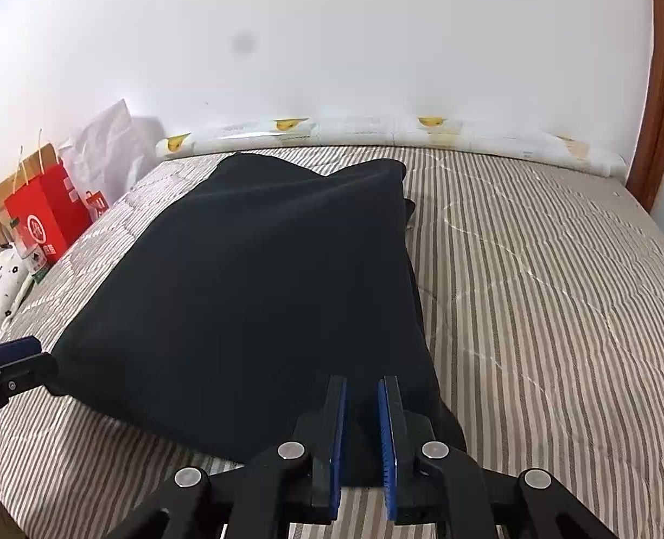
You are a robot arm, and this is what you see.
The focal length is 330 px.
more distant: the point at column 284, row 132 or the point at column 516, row 158 = the point at column 284, row 132
farther one between the point at column 151, row 531 and the point at column 478, row 122 = the point at column 478, row 122
depth of the point at column 563, row 464 = 14.8 cm
the point at column 572, row 468 camera depth = 14.4 cm
